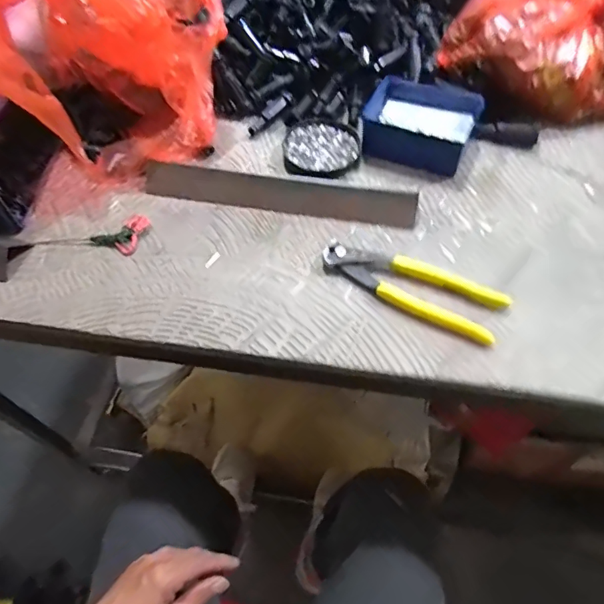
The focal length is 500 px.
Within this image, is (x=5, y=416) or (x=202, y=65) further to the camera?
(x=5, y=416)

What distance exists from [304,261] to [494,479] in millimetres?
910

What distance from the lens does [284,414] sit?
40.74 inches

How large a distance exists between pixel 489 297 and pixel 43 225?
1.475 ft

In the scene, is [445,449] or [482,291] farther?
[445,449]

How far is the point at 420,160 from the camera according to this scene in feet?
1.785

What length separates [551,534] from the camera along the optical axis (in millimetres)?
1049

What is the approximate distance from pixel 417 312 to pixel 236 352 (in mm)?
162

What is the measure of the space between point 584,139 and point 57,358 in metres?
1.117

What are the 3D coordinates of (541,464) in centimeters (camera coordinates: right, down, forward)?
(52.7, 36.1, 108.2)

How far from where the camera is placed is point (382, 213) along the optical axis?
0.501 meters

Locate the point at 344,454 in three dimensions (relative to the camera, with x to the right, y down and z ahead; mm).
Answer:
(88, 315, 1005)

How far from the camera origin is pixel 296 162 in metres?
0.557

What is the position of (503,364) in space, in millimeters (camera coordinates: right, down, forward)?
(165, 52, 406)

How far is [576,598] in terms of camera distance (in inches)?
38.91

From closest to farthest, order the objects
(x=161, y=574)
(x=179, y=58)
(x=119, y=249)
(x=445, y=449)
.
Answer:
(x=161, y=574), (x=119, y=249), (x=179, y=58), (x=445, y=449)

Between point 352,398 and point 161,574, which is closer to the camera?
point 161,574

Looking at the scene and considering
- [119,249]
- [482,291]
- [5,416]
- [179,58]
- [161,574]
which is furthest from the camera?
[5,416]

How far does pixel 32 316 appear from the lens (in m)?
0.450

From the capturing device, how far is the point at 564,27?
0.551 meters

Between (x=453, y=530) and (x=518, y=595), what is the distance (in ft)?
0.581

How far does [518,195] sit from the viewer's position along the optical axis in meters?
0.525

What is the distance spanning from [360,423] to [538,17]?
2.368 ft
